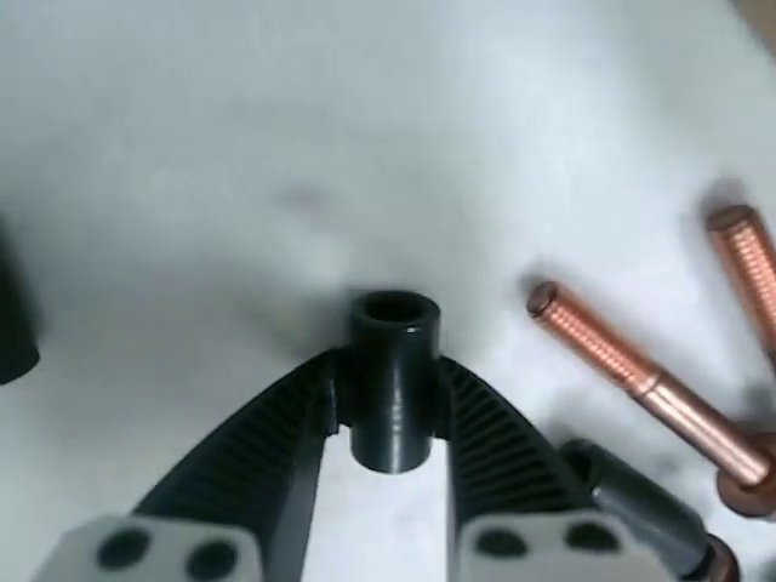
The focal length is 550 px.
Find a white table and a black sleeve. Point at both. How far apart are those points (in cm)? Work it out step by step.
White table: pixel (183, 144), depth ≈ 9.8 cm
Black sleeve: pixel (393, 334), depth ≈ 11.2 cm
Difference across the image ≈ 5.1 cm
Depth difference = 11.2 - 9.8 = 1.4 cm
Total distance = sqrt(difference across the image^2 + depth difference^2) = sqrt(5.1^2 + 1.4^2) = 5.3 cm
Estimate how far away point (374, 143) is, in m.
0.099
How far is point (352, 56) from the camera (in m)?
0.093
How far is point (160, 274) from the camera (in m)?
0.109
